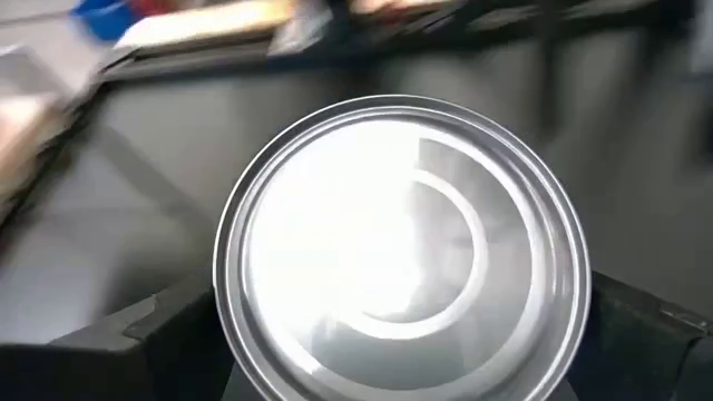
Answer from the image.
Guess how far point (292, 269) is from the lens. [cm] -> Approximately 9.3 cm.
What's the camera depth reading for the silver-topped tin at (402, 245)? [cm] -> Approximately 9.7 cm.
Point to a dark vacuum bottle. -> No dark vacuum bottle in view.
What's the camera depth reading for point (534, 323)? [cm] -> Approximately 8.5 cm.
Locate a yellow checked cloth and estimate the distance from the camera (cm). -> Yellow checked cloth not found.
